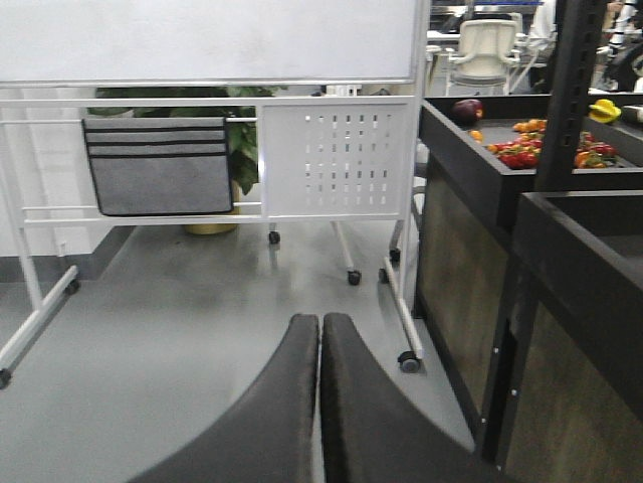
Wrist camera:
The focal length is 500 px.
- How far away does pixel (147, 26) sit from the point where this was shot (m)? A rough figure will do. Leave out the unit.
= 1.3
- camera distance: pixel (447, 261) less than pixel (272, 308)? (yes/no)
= Yes.
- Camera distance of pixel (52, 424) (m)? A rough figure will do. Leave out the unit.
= 1.3
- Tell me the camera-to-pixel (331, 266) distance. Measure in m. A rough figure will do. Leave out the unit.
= 2.2
